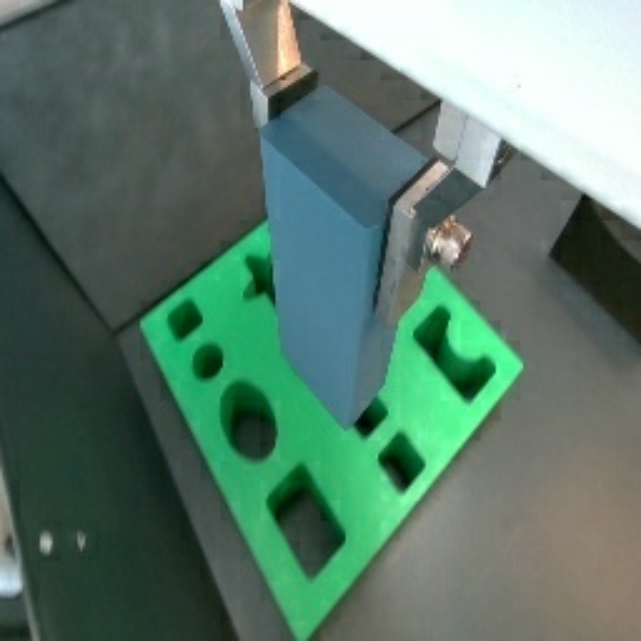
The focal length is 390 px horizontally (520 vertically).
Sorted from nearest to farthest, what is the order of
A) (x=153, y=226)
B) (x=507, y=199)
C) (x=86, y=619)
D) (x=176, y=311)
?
(x=86, y=619)
(x=176, y=311)
(x=153, y=226)
(x=507, y=199)

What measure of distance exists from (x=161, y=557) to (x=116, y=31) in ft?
1.12

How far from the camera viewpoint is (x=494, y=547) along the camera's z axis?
0.31 meters

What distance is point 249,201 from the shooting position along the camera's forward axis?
1.412 ft

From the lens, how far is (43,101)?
0.34 metres

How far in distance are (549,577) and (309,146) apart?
31.3 cm

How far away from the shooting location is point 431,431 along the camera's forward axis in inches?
11.59

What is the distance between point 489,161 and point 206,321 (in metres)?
0.28

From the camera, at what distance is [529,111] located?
67mm

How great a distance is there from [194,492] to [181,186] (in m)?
0.23

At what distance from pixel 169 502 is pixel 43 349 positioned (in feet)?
0.41

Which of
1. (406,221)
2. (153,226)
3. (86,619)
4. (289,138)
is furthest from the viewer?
(153,226)

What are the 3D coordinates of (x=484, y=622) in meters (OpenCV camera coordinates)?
(0.127, 0.166, 0.287)

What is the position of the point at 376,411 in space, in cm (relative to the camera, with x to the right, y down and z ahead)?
(5.3, 5.5, 32.3)

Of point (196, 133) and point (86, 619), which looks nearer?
point (86, 619)

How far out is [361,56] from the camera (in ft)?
1.51

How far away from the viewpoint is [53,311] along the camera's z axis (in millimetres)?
315

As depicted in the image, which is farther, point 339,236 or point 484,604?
point 484,604

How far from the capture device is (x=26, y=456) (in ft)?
0.69

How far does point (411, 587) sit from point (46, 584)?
0.783 feet

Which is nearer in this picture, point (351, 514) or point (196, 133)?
point (351, 514)

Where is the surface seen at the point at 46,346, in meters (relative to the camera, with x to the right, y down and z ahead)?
(-0.192, 0.013, 0.280)

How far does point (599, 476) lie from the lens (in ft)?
1.07
